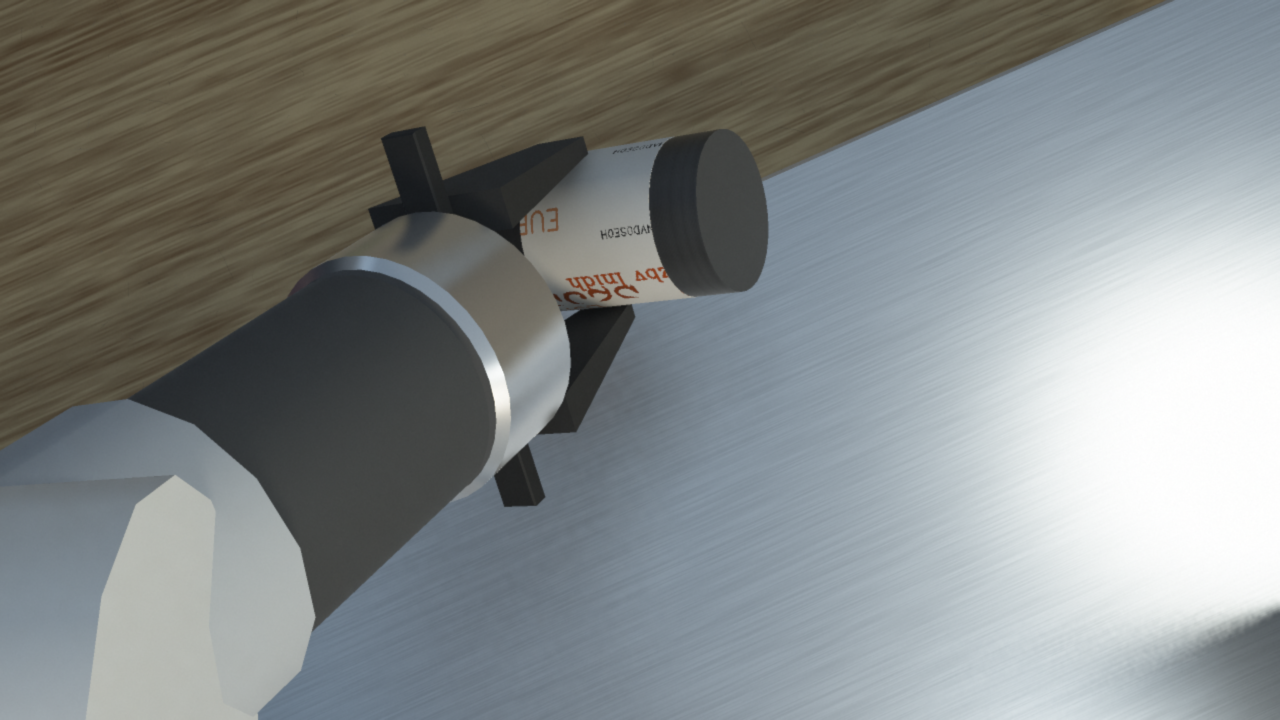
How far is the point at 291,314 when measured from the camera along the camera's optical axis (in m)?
0.338

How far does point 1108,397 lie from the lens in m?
0.684

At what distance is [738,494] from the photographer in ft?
2.235

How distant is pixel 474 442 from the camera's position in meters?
0.354

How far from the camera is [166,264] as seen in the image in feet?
4.722

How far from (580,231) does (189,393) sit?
0.517ft

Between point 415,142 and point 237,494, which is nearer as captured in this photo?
point 237,494

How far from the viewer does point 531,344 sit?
369 millimetres

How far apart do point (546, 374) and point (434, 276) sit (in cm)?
3.9

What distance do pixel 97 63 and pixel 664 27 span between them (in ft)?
1.793

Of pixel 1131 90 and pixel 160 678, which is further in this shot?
pixel 1131 90

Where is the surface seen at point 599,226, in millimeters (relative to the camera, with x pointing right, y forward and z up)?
(-12, 434, 38)

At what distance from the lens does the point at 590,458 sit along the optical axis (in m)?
0.683

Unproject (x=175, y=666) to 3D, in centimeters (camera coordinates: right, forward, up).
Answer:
(-7.6, 24.9, -5.0)

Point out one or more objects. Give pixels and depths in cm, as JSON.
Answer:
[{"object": "bottle", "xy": [650, 223], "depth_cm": 42.6}]

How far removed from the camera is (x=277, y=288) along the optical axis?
1436 millimetres

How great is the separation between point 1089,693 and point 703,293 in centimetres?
33.9

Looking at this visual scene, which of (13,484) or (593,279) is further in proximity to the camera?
(593,279)
